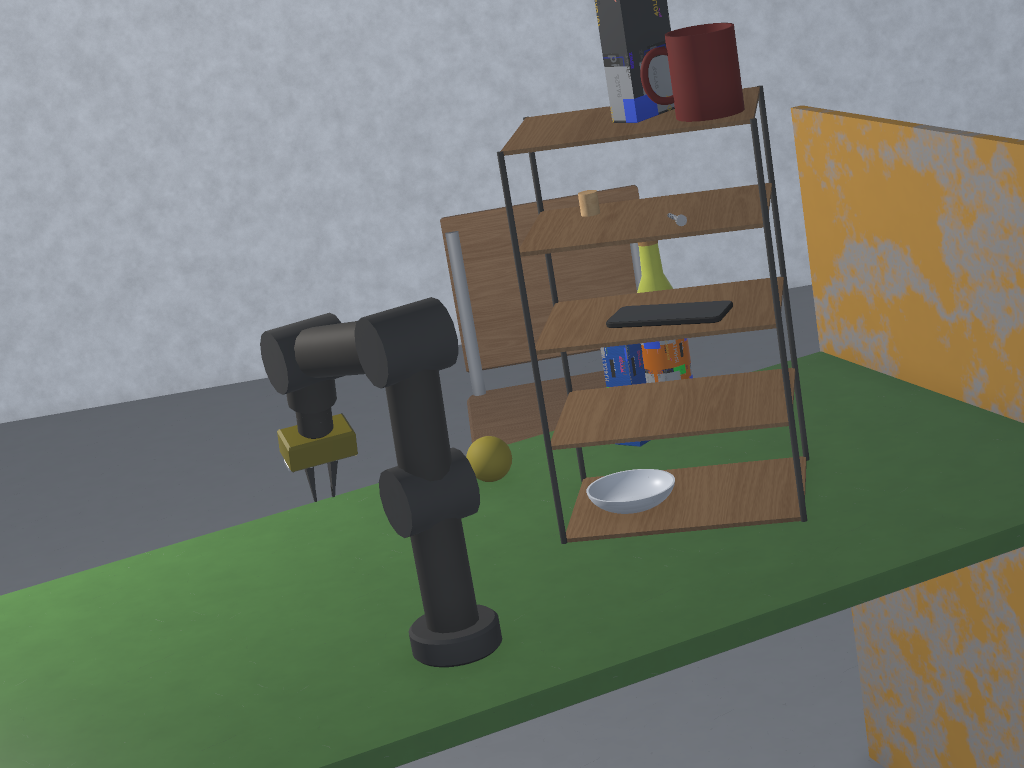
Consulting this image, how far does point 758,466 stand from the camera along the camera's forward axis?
281.9cm

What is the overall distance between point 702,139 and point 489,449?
3.58 m

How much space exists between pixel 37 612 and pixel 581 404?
2.589 feet

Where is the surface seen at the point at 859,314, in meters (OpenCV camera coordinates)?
(0.542, -0.108, 3.168)

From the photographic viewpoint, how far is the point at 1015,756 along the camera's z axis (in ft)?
10.14

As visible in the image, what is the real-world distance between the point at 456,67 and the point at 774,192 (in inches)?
142.62

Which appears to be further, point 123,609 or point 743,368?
point 743,368

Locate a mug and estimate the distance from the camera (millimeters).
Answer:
(700,72), 2485 millimeters

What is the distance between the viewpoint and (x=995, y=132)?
6383mm

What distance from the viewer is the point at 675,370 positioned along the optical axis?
300.0 cm

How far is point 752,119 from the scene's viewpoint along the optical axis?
2.46m

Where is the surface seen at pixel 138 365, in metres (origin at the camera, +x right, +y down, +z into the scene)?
(-1.183, -0.059, 6.437)

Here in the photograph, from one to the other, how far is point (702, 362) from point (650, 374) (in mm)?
2891

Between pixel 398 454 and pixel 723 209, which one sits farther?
pixel 723 209

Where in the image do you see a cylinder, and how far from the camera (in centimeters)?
(589,203), 269.0 centimeters

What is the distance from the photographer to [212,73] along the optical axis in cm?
619.0

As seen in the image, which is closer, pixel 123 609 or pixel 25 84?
pixel 123 609

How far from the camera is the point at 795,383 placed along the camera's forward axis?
2.79 metres

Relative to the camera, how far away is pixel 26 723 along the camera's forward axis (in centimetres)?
240.5
